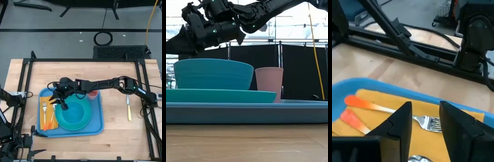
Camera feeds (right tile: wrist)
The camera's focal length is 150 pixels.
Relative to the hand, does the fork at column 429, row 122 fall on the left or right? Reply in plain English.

The fork at column 429, row 122 is positioned to the gripper's right.

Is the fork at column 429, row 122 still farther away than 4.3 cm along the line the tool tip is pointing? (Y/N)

Y

